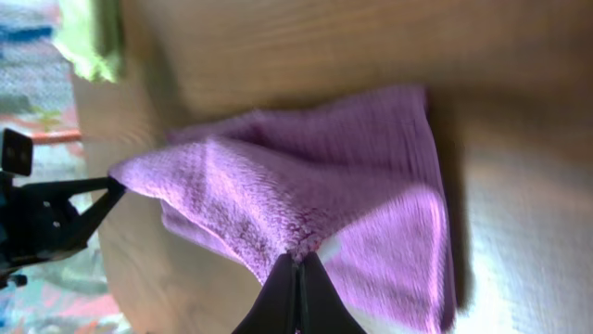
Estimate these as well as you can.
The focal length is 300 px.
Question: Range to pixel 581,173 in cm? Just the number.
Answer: 9.8

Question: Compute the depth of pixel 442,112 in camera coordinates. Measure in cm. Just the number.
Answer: 12.6

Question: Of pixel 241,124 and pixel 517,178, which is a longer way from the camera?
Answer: pixel 241,124

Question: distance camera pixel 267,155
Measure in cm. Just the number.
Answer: 18.0

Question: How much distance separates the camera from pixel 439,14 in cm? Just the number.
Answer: 12.0

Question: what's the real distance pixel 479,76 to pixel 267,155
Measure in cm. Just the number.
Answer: 11.3

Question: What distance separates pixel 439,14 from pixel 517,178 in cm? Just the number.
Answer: 7.1

